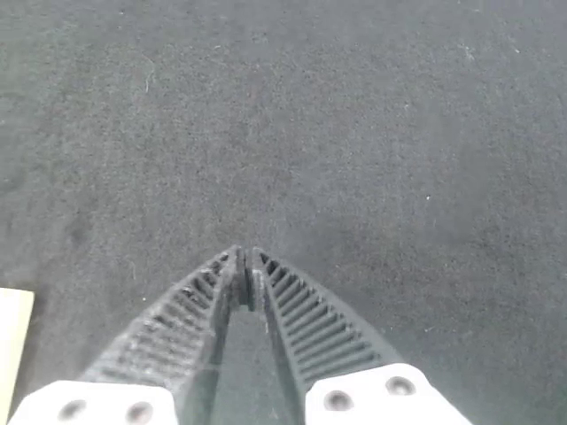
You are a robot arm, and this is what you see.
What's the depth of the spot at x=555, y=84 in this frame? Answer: Around 21.2 cm
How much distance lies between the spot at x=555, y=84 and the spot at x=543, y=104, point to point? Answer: Around 1.5 cm
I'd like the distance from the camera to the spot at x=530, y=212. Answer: Around 19.0 cm
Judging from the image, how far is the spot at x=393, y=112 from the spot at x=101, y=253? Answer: Around 15.1 cm
